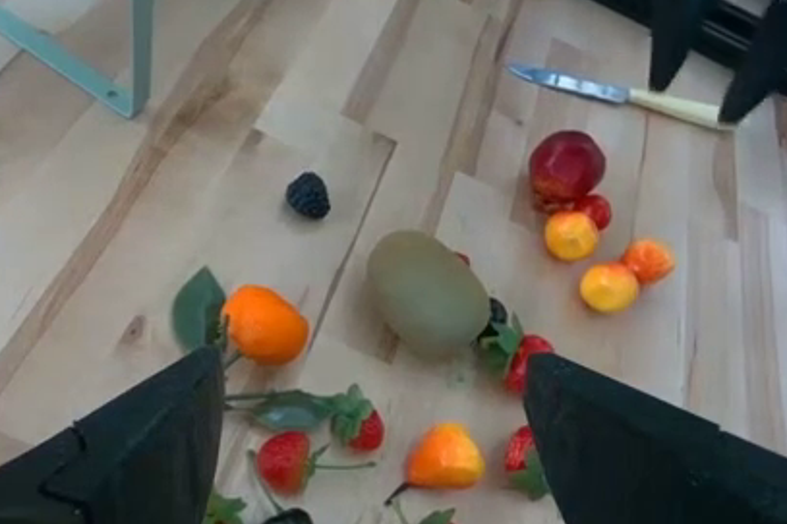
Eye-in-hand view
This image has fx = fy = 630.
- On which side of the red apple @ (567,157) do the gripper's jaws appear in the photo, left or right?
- Left
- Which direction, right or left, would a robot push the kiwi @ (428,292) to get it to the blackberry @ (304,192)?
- Left
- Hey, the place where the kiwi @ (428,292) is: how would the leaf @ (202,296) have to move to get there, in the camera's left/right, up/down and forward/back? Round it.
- Right 12 centimetres, up 0 centimetres and back 0 centimetres
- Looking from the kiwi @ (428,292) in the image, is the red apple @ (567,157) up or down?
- Up
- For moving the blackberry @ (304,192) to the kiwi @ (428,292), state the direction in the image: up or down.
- Down
